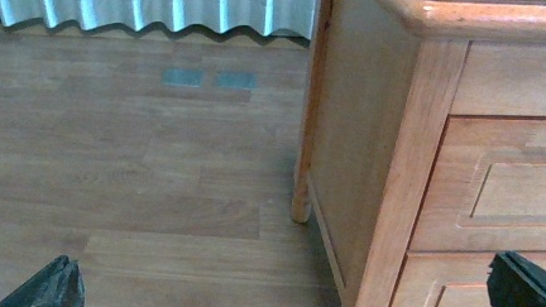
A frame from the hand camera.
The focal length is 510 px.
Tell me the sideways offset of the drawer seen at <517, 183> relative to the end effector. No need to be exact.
From here, 25 cm right.
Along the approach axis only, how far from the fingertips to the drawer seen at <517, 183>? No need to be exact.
About 32 cm along the axis.
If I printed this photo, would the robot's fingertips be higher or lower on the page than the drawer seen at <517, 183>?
The robot's fingertips are lower in the photo.
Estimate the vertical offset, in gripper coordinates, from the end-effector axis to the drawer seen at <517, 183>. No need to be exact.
The gripper should go 17 cm down.
